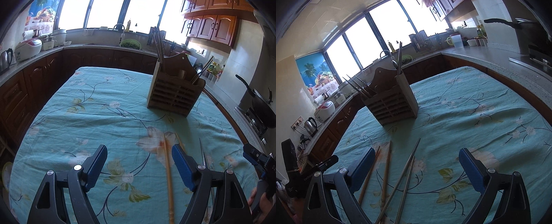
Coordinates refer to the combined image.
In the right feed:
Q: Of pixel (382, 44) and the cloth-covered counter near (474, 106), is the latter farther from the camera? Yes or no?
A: No
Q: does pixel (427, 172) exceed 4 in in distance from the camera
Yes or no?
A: Yes
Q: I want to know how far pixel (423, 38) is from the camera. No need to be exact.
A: About 1.39 m
